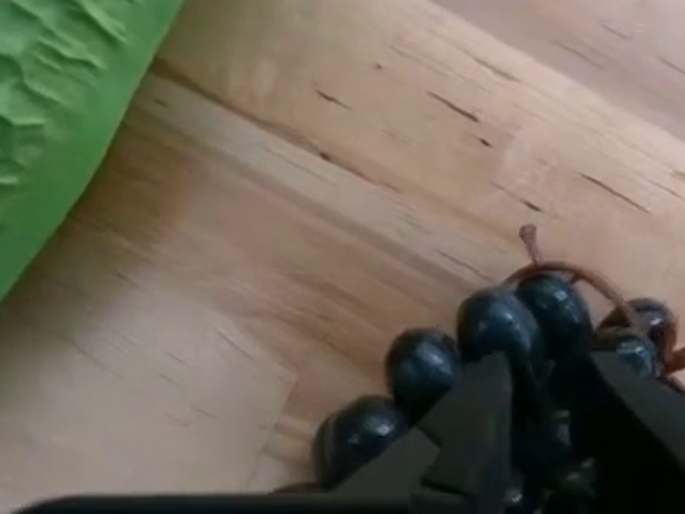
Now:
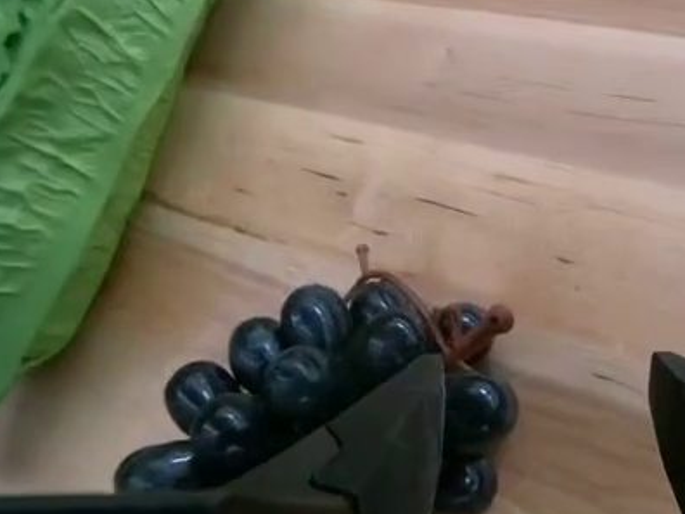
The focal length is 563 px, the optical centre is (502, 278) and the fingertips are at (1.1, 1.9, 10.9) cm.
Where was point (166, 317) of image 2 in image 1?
[207, 261]
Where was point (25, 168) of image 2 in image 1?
[18, 13]
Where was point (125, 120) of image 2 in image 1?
out of view
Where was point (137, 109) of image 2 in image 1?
out of view
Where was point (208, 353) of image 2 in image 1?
[281, 322]
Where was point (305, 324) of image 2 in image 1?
[497, 331]
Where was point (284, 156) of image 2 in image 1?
[399, 65]
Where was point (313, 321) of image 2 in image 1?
[506, 327]
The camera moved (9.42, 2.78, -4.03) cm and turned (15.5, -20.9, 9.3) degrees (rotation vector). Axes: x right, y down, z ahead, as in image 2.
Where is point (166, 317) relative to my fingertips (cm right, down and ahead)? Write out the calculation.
In image 1: (207, 261)
Lens distortion: small
Corrected for the turn = (207, 261) rotated by (-15.5, 20.9, -9.3) degrees = (443, 439)
Disparity in x = 443 - 166 = 277 px
Pixels from centre = 443 - 502 = -59 px
Depth = (focal length * move right - pixels from centre * move ahead) / disparity = (563 * 9.42 - (-59) * (-4.03)) / 277 = (5303.46 - 237.77) / 277 = 5065.69 / 277 = 18.3 cm
Right of the camera = (x - centre x) * depth / focal length = (166 - 502) * 18.3 / 563 = -10.9 cm
Down from the camera = (y - centre y) * depth / focal length = (317 - 278) * 18.3 / 563 = 1.3 cm
From the fingertips = (right, down, depth) - fingertips = (-10.9, 1.3, 18.3) - (1.1, 1.9, 10.9) = (-12.0, -0.6, 7.4) cm
Between the fingers? no
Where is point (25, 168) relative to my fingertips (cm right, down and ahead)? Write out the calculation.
In image 1: (18, 13)
Lens distortion: small
Corrected for the turn = (18, 13) rotated by (-15.5, 20.9, -9.3) degrees = (301, 261)
Disparity in x = 301 - 25 = 276 px
Pixels from centre = 301 - 502 = -201 px
Depth = (focal length * move right - pixels from centre * move ahead) / disparity = (563 * 9.42 - (-201) * (-4.03)) / 276 = (5303.46 - 810.03) / 276 = 4493.43 / 276 = 16.3 cm
Right of the camera ≈ -14.0 cm
Down from the camera ≈ -3.2 cm
From the fingertips = (right, down, depth) - fingertips = (-14.0, -3.2, 16.3) - (1.1, 1.9, 10.9) = (-15.1, -5.1, 5.4) cm
Between the fingers? no
